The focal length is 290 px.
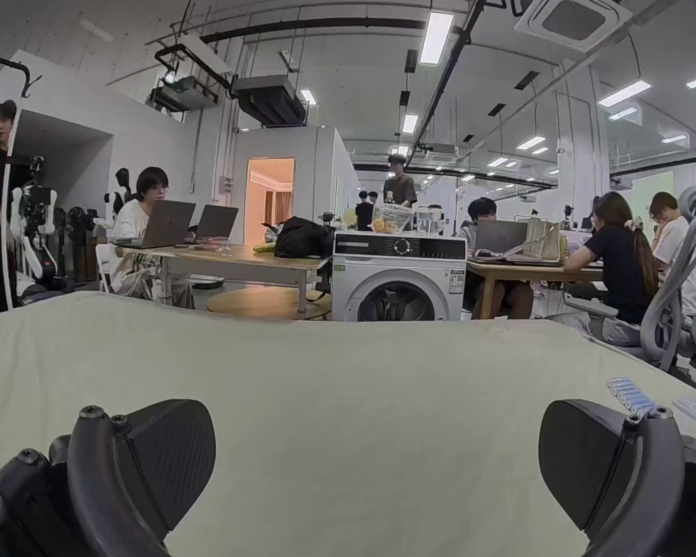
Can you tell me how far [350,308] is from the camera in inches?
50.07

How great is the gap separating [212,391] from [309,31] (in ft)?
20.553

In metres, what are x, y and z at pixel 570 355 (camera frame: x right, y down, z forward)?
(0.573, 0.212, 0.593)

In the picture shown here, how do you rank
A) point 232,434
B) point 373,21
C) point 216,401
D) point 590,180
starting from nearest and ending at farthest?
point 232,434, point 216,401, point 373,21, point 590,180

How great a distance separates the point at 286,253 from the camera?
117.5 cm

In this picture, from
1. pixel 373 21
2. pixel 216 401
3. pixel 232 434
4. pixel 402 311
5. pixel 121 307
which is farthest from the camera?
pixel 373 21

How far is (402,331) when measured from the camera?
838mm

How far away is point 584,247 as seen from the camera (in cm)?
102.4

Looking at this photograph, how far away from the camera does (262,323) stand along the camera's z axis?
85.7cm

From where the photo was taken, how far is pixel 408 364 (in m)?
0.615

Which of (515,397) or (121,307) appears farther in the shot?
(121,307)

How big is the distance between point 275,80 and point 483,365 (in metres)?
5.396

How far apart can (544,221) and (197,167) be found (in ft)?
20.136

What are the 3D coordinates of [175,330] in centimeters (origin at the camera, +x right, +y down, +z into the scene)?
(-48.5, 14.9, 72.3)

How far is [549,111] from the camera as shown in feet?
16.359

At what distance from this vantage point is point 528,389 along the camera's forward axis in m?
0.461

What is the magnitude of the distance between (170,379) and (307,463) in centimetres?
32.3

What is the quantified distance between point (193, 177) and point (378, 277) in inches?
223.65

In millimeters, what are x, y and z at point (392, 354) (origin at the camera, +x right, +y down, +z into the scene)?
(104, 182, 669)

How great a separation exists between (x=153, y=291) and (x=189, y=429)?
1685 millimetres

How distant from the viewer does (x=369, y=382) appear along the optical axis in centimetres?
53.3

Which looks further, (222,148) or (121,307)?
(222,148)

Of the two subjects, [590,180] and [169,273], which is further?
[590,180]
